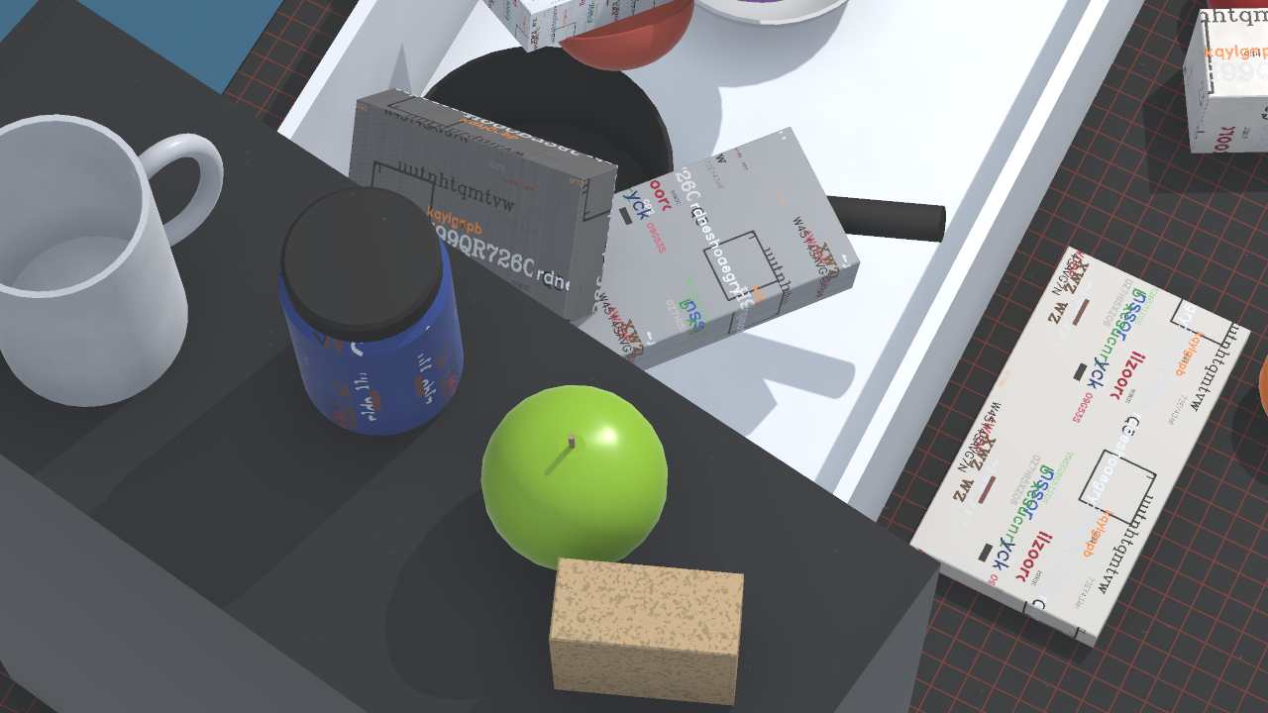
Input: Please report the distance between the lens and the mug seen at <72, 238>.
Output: 143 cm
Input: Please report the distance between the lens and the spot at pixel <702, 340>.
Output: 189 cm
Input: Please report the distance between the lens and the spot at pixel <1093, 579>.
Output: 192 cm
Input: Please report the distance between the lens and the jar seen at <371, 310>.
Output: 129 cm
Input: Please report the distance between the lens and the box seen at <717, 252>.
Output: 188 cm
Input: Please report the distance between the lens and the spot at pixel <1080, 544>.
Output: 192 cm
